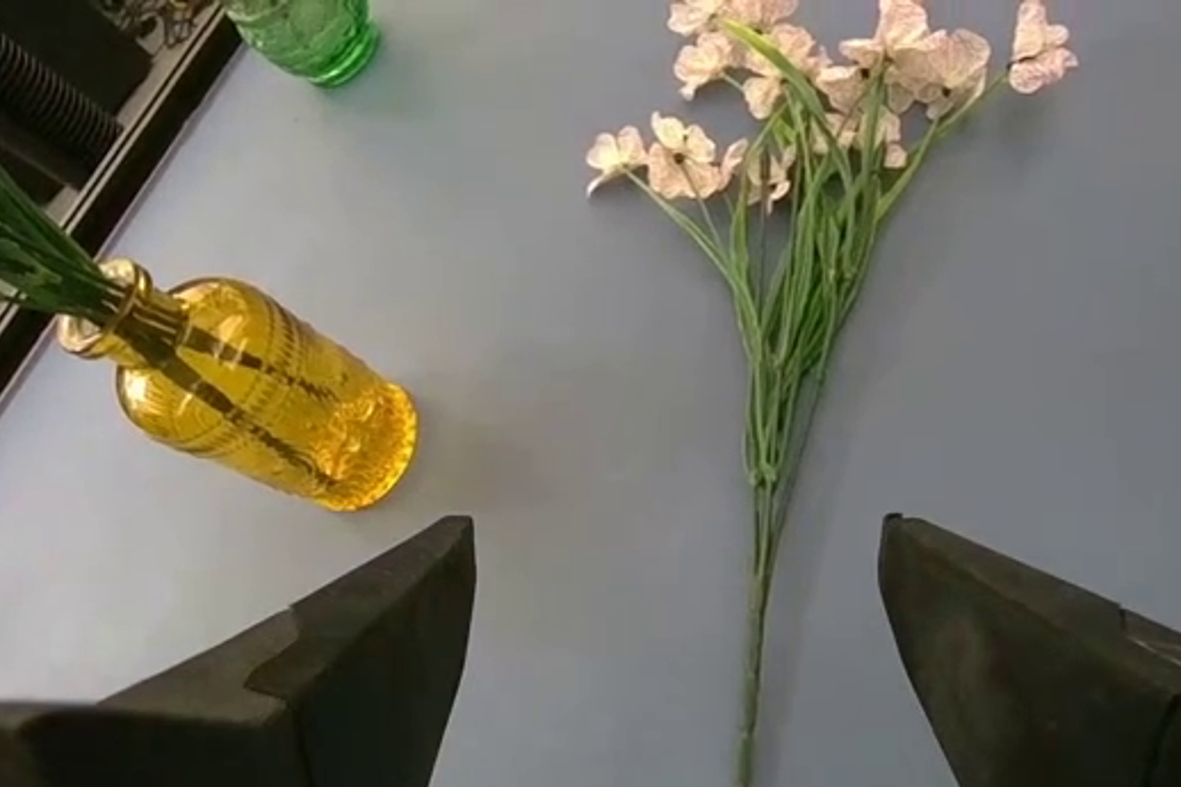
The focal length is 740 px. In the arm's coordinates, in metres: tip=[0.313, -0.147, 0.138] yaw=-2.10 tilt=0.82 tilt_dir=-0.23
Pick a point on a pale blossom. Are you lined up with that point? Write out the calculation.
Pale blossom: at (618, 151)
Going straight down, the gripper lands at: (785, 654)
Gap right in the picture ≈ -0.050 m
Gap up in the picture ≈ 0.212 m
Picture right, in the arm's axes = (cos(yaw), sin(yaw)) = (cos(-2.10), sin(-2.10)) = (-0.505, -0.863)
Picture up, in the arm's axes = (-sin(yaw), cos(yaw)) = (0.863, -0.505)
Move = gap right × picture right + gap up × picture up = -0.050 × (-0.505, -0.863) + 0.212 × (0.863, -0.505) = (0.208, -0.064) m
Goal = tip + move = (0.313, -0.147) + (0.208, -0.064) = (0.521, -0.211) m
Distance to move = √(0.208² + (-0.064)²) = 0.218 m
Lined up (within 0.02 m)? 0.218 ≥ 0.02, so no
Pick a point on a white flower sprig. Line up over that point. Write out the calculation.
White flower sprig: at (826, 167)
Going straight down, the gripper lands at: (785, 654)
Gap right in the picture ≈ 0.035 m
Gap up in the picture ≈ 0.169 m
Picture right, in the arm's axes = (cos(yaw), sin(yaw)) = (cos(-2.10), sin(-2.10)) = (-0.505, -0.863)
Picture up, in the arm's axes = (-sin(yaw), cos(yaw)) = (0.863, -0.505)
Move = gap right × picture right + gap up × picture up = 0.035 × (-0.505, -0.863) + 0.169 × (0.863, -0.505) = (0.128, -0.116) m
Goal = tip + move = (0.313, -0.147) + (0.128, -0.116) = (0.441, -0.263) m
Distance to move = √(0.128² + (-0.116)²) = 0.173 m
Lined up already (within 0.02 m)? 0.173 ≥ 0.02, so no
